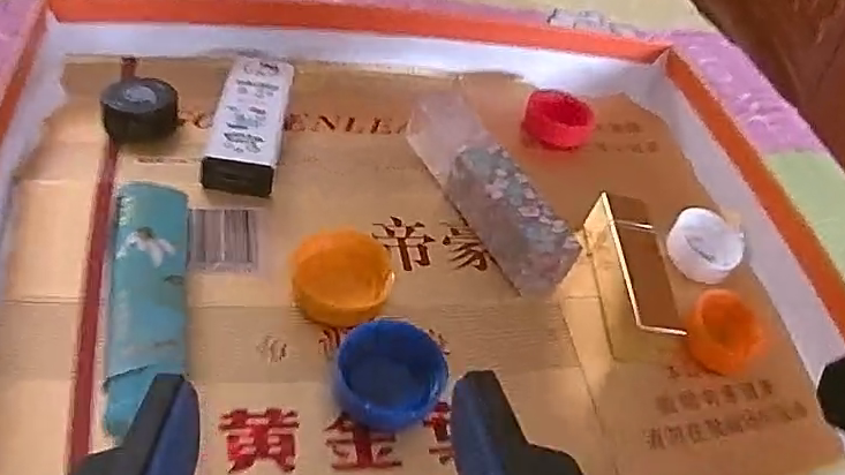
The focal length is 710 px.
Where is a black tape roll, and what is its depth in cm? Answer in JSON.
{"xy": [142, 106], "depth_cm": 25.3}
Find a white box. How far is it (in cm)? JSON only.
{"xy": [248, 141], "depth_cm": 24.1}
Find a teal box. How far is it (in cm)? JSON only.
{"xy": [144, 302], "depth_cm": 18.8}
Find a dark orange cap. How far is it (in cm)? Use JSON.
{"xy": [726, 329], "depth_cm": 22.1}
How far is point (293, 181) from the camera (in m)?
0.249
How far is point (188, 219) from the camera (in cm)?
22.8
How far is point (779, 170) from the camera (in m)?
0.324
